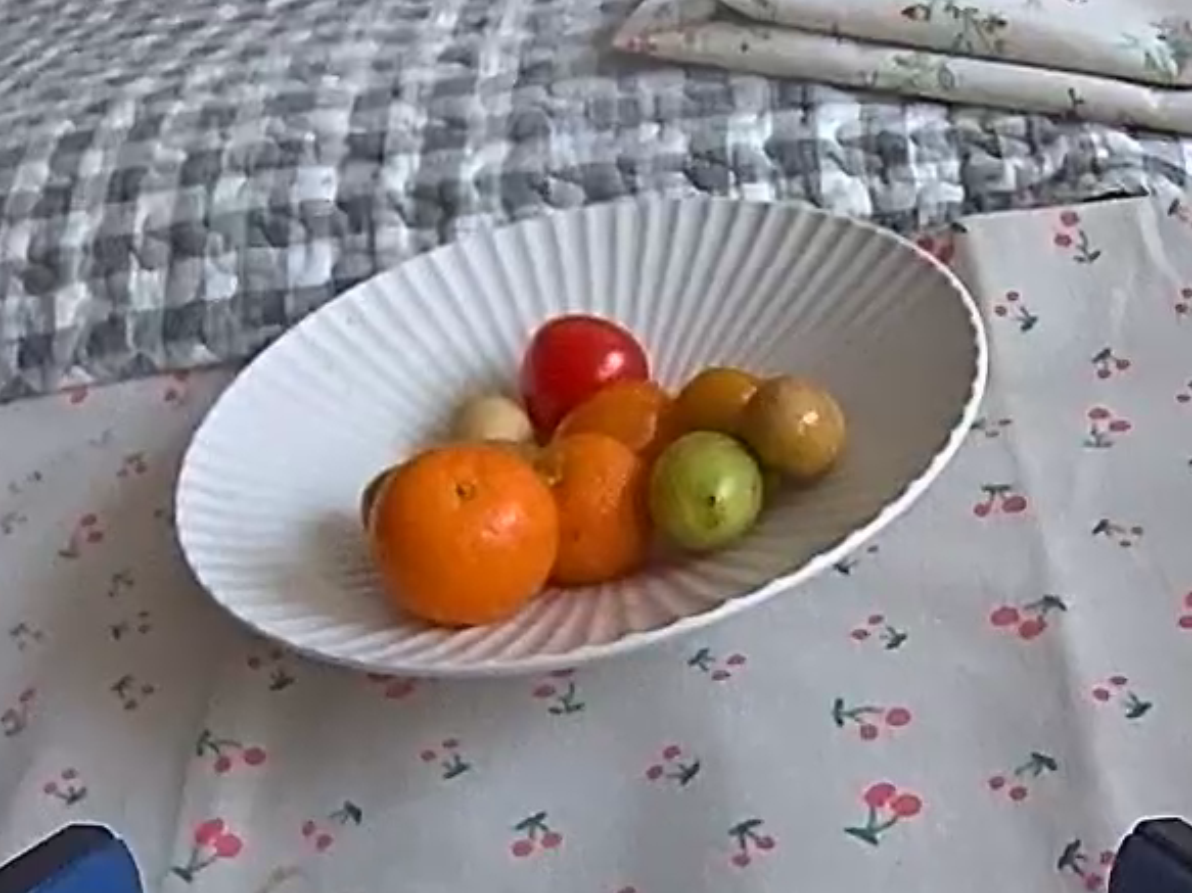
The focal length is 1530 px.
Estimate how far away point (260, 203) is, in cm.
54.4
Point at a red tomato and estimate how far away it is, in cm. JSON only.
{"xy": [585, 354], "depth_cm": 43.2}
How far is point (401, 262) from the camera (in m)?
0.524
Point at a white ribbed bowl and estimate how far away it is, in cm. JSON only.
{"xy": [780, 289], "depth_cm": 45.5}
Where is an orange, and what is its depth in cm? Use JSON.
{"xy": [461, 528], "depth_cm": 35.0}
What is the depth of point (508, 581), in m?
0.355
